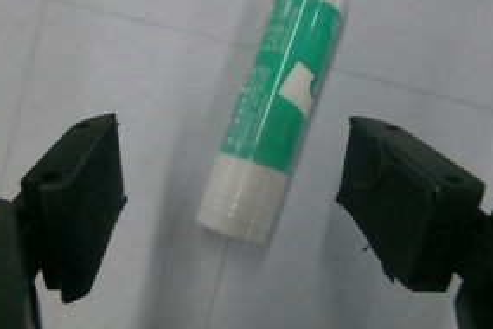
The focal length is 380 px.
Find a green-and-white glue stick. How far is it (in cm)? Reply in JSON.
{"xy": [249, 175], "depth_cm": 12.1}
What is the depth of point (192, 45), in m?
0.14
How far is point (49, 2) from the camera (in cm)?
14.5
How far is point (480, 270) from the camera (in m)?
0.07
